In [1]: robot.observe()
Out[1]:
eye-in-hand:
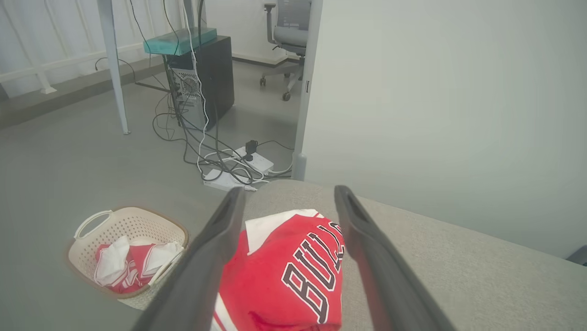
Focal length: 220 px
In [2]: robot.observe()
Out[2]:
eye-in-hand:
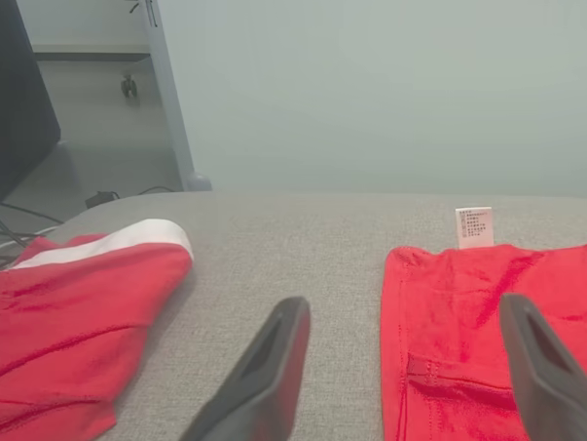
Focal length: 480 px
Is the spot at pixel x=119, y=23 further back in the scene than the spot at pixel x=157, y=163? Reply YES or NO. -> YES
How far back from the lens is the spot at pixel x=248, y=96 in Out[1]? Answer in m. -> 2.02 m
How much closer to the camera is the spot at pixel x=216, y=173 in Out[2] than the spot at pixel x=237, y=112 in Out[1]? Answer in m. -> 0.83 m
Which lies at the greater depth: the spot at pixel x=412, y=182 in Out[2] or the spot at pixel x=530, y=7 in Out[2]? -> the spot at pixel x=412, y=182 in Out[2]
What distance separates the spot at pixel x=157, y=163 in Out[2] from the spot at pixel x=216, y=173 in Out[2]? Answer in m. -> 0.87 m
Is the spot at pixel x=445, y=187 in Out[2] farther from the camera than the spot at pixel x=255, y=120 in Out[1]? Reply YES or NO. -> NO
